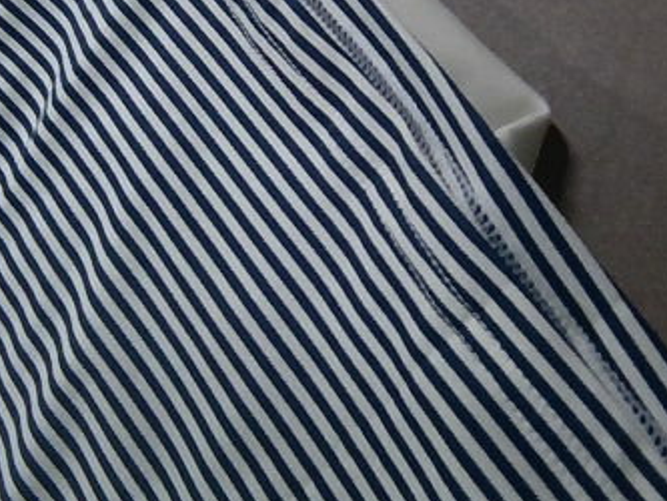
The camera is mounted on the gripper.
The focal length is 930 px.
quick q: pixel [65, 419] farther from cam than pixel [465, 409]? Return a boolean.
true
Does pixel [129, 467] sit beyond the 16 centimeters mark from the camera? Return a boolean.
true
Please report the distance between the lens and pixel [241, 385]. Answer in cm.
25.7 centimeters
Need depth of pixel [335, 249] from the camera. Answer in cm.
25.5 centimeters
